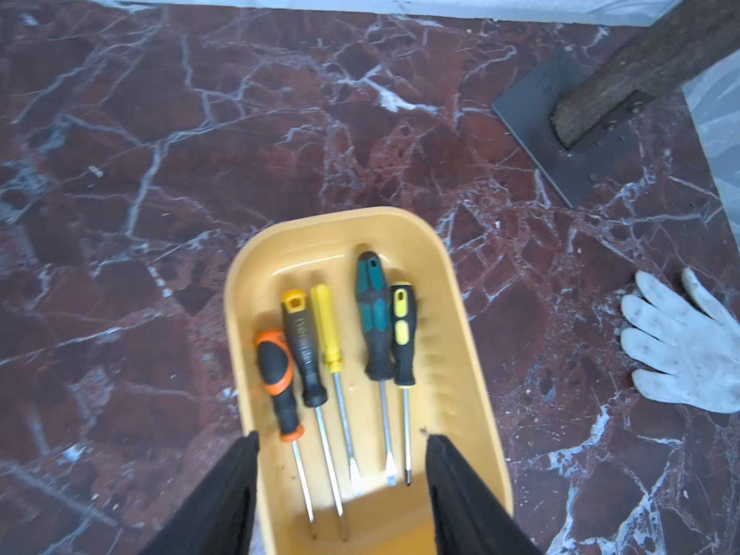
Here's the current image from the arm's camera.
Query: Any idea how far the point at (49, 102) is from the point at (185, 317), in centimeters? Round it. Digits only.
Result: 20
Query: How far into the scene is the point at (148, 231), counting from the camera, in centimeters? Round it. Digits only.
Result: 24
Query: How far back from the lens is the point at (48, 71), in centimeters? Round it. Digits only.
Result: 24
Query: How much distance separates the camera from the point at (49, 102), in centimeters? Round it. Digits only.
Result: 23
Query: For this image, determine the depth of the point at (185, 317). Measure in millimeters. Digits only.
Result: 240
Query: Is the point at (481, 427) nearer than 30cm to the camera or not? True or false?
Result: True
